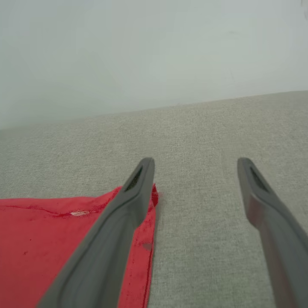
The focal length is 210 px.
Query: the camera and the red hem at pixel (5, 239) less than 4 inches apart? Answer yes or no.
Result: no
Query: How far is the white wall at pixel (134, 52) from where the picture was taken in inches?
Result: 19.3 inches
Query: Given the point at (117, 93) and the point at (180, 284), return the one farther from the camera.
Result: the point at (117, 93)
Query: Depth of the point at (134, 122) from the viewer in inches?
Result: 14.0 inches
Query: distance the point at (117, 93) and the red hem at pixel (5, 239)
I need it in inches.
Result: 16.5 inches
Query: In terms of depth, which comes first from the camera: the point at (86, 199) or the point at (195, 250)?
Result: the point at (195, 250)
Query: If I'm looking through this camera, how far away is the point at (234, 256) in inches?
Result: 6.1 inches
